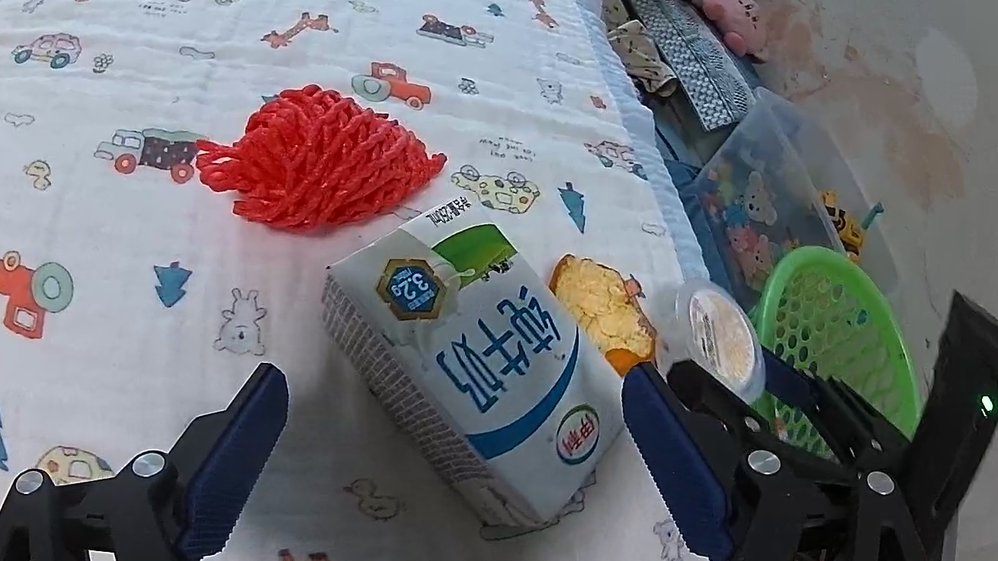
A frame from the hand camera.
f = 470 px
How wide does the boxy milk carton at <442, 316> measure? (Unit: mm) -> 72 mm
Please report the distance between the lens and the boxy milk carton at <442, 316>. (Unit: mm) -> 147 mm
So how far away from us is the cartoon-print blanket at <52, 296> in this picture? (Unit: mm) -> 134 mm
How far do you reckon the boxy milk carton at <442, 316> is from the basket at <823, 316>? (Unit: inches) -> 16.1 in
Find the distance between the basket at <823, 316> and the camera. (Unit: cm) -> 33.9 cm
